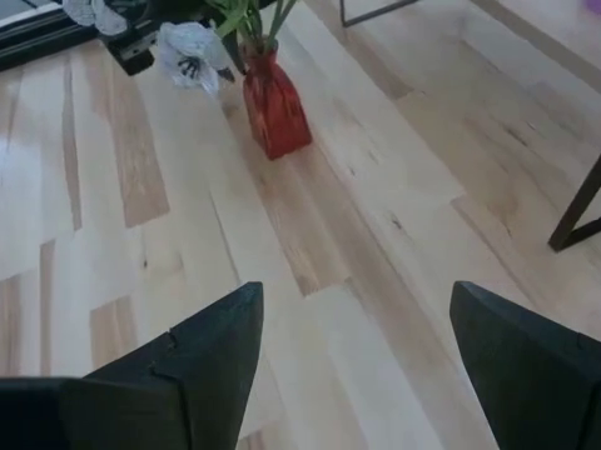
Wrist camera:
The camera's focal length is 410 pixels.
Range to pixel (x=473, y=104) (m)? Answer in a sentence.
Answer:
Its depth is about 0.43 meters.
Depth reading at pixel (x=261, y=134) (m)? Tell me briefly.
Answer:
Somewhere near 0.42 meters.
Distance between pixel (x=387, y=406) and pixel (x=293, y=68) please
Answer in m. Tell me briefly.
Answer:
Roughly 0.41 meters in a straight line.
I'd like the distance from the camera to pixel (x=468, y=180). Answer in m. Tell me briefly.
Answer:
0.37 meters or so.
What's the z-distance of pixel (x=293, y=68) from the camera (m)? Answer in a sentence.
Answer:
It's about 0.52 meters away.
